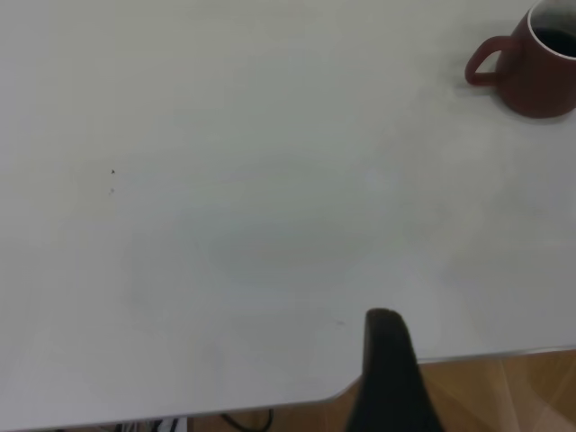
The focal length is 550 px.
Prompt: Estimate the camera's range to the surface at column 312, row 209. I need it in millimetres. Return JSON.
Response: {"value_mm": 507}

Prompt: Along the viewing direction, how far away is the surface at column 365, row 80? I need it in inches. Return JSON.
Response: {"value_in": 22.5}

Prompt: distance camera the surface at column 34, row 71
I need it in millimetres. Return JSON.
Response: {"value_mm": 581}

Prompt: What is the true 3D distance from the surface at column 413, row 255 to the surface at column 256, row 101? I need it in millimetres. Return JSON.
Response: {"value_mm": 222}

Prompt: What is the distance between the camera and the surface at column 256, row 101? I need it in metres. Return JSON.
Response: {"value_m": 0.561}

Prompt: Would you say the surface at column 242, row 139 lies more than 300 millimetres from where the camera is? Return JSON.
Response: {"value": true}

